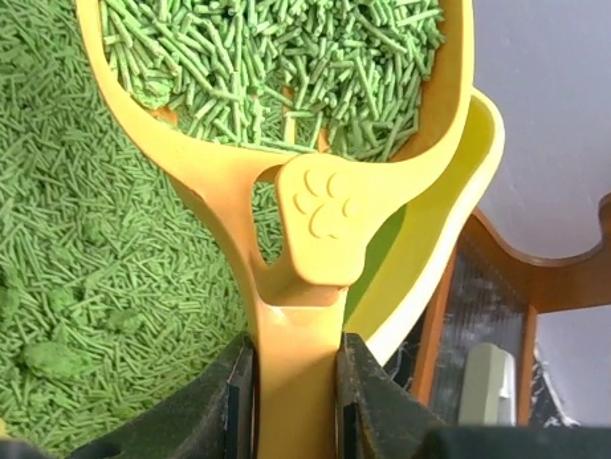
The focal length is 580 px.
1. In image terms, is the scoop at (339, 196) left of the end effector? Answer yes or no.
no
